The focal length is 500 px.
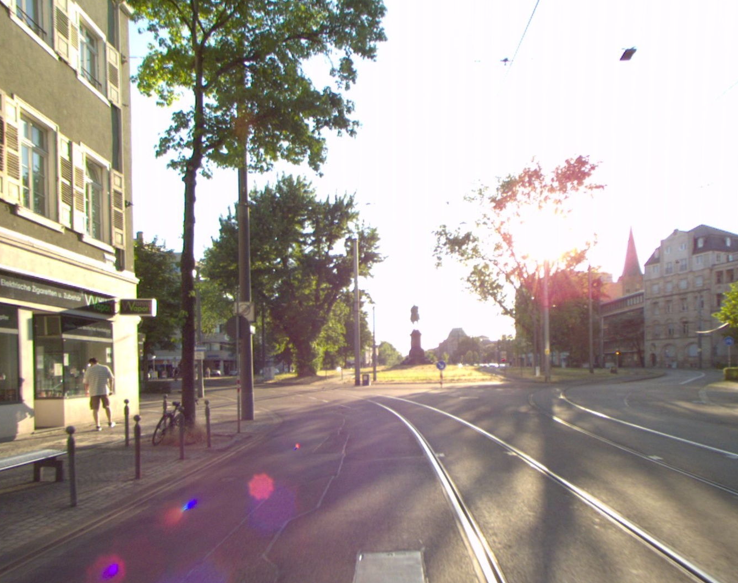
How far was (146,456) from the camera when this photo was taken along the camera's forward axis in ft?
31.3

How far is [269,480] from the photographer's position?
7447 millimetres

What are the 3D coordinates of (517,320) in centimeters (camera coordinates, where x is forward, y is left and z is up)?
(5559, -1668, -340)

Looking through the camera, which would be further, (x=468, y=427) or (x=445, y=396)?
(x=445, y=396)

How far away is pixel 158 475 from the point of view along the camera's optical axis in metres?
7.85

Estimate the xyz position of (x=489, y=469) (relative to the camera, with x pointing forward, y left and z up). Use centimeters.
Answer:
(796, -204, -297)

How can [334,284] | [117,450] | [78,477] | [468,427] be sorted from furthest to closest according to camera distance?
[334,284] > [468,427] > [117,450] > [78,477]

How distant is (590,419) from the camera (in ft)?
50.6

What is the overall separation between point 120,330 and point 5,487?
29.4ft

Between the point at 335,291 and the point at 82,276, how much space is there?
3634cm

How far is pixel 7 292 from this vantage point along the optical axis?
11.2 m

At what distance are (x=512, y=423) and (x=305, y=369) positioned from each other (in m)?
38.3

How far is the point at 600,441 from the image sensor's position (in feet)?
36.0

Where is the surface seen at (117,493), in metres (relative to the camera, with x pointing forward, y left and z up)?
(6.78, 3.53, -2.83)

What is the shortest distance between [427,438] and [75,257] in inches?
416

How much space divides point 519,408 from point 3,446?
17.0m

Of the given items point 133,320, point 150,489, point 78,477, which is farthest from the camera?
point 133,320

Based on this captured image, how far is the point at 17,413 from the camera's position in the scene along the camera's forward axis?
36.4 ft

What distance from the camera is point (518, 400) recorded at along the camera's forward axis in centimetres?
2481

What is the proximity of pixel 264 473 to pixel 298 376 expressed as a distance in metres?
42.4

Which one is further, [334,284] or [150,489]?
[334,284]

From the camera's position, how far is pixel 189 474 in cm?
808

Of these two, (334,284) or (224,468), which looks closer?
(224,468)
